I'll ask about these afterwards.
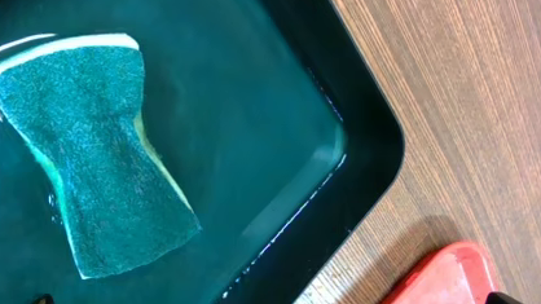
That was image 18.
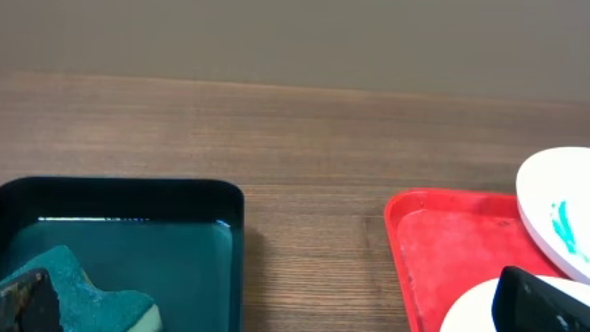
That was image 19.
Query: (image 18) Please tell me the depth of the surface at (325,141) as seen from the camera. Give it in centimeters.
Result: 25
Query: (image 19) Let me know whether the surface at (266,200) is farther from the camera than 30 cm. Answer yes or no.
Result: Yes
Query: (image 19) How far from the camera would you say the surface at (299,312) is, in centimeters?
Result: 30
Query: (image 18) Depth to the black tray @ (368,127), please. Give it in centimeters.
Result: 24
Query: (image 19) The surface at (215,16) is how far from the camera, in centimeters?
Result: 55
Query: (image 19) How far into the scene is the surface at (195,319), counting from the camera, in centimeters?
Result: 29
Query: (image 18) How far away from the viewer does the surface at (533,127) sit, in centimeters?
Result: 36
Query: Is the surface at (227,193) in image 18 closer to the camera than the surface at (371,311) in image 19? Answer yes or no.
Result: Yes
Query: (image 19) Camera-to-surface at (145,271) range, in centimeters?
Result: 31
